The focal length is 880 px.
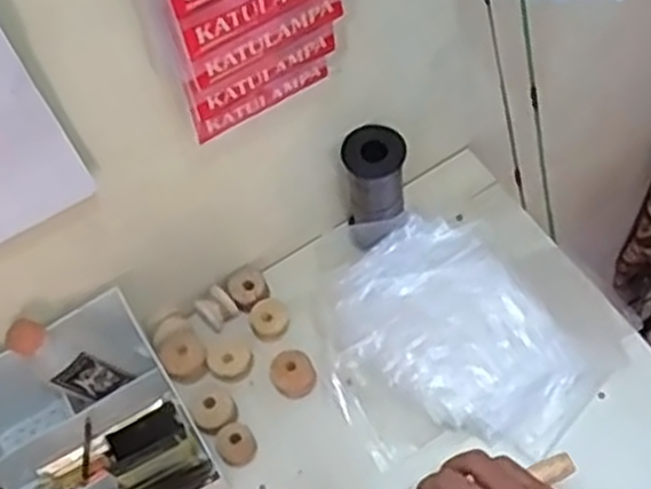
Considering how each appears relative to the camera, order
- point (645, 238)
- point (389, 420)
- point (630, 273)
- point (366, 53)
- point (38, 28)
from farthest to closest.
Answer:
1. point (630, 273)
2. point (645, 238)
3. point (389, 420)
4. point (366, 53)
5. point (38, 28)

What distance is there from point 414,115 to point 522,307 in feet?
0.571

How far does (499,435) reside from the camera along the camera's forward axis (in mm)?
653

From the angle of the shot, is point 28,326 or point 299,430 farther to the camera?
point 299,430

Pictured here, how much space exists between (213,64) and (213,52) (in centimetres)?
1.3

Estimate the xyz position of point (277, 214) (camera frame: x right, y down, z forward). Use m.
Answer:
(-0.038, -0.024, 0.705)

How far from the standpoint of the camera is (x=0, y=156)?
0.488m

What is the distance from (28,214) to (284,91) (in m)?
0.176

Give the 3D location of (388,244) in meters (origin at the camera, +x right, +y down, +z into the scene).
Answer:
(0.052, 0.000, 0.724)

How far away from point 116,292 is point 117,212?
64mm

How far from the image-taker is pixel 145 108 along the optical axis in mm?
539

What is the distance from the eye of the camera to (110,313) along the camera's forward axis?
641mm

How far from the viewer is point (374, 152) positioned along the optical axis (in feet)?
2.183

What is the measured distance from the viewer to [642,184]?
113.0 cm

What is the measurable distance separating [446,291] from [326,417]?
0.136 metres

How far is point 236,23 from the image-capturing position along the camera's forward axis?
481 millimetres

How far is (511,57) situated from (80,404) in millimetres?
402

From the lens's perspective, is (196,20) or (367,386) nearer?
(196,20)

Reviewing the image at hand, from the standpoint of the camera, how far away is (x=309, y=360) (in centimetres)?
69.2

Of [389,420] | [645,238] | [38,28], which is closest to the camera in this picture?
[38,28]

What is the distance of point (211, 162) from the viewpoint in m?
0.622

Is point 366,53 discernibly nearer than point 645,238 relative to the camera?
Yes

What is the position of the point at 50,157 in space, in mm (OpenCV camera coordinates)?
(-156, -49, 505)
